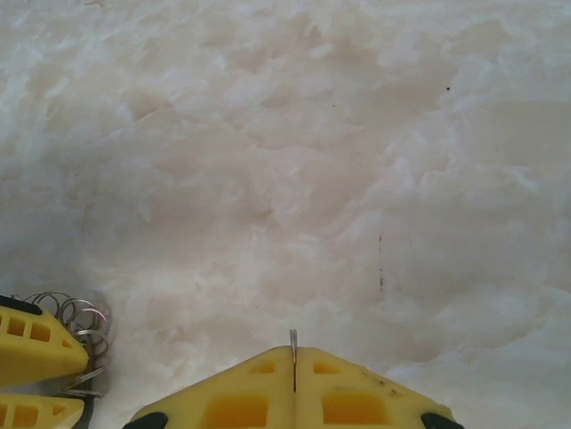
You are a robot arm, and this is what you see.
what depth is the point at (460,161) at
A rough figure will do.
About 9 inches
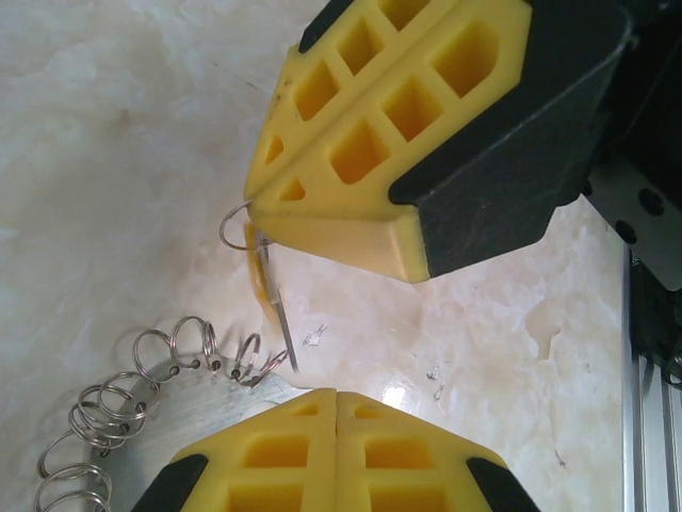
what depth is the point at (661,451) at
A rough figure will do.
About 11 inches
